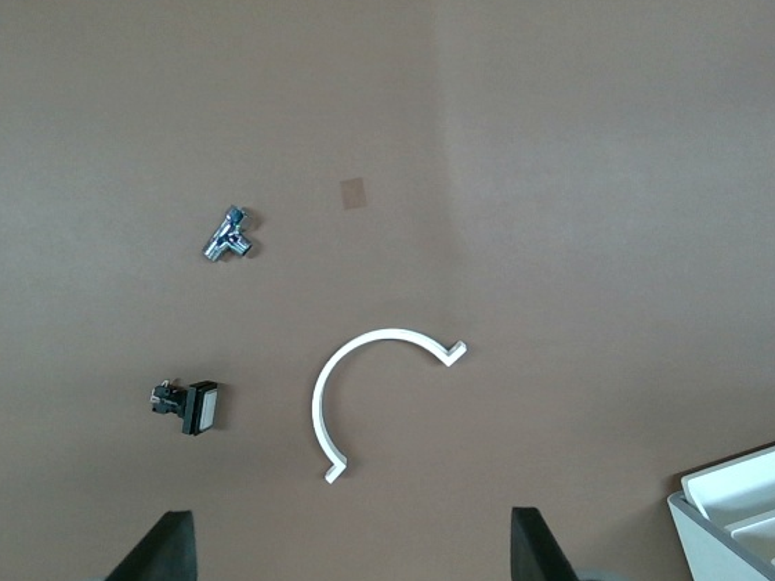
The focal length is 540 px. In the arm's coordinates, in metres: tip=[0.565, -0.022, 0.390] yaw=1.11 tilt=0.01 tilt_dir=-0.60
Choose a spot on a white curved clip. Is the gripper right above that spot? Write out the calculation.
White curved clip: pixel (380, 335)
Going straight down, the gripper lands at: (380, 340)
Gap right in the picture: about -0.001 m
Gap up in the picture: about 0.006 m
Picture right, in the arm's axes = (cos(yaw), sin(yaw)) = (cos(1.11), sin(1.11)) = (0.445, 0.896)
Picture up, in the arm's axes = (-sin(yaw), cos(yaw)) = (-0.896, 0.445)
Move = gap right * picture right + gap up * picture up = -0.001 * (0.445, 0.896) + 0.006 * (-0.896, 0.445) = (-0.006, 0.002) m
New position = tip + move = (0.565, -0.022) + (-0.006, 0.002) = (0.559, -0.020) m
Distance to move = sqrt((-0.006)^2 + 0.002^2) = 0.006 m
Lined up (within 0.02 m)? 0.006 < 0.02, so yes
